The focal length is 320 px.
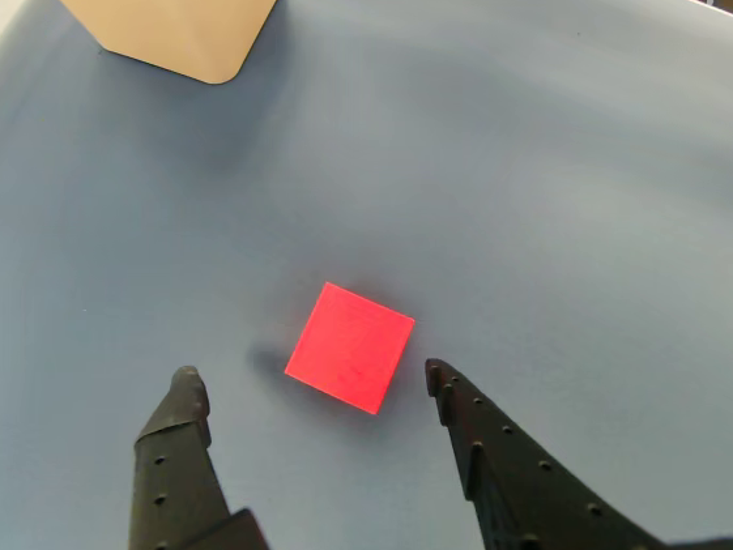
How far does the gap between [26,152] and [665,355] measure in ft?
1.123

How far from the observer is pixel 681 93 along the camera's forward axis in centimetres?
16.8

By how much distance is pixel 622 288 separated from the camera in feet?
0.517

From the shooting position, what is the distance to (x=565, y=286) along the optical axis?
15.8cm

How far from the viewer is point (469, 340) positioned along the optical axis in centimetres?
15.5

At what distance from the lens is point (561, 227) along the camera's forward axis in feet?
0.531

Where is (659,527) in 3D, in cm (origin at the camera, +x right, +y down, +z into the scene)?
(13.2, 11.3, 14.3)

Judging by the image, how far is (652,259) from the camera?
160 mm

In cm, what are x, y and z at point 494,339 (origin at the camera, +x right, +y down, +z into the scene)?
(6.2, 3.1, 15.5)

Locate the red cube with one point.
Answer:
[350,346]

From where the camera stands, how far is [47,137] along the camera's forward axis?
0.560 feet

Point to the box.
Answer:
(157, 7)

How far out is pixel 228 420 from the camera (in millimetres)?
150

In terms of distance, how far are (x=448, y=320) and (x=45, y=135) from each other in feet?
0.771

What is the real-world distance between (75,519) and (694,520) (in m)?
0.280

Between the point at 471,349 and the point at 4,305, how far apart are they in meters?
0.229
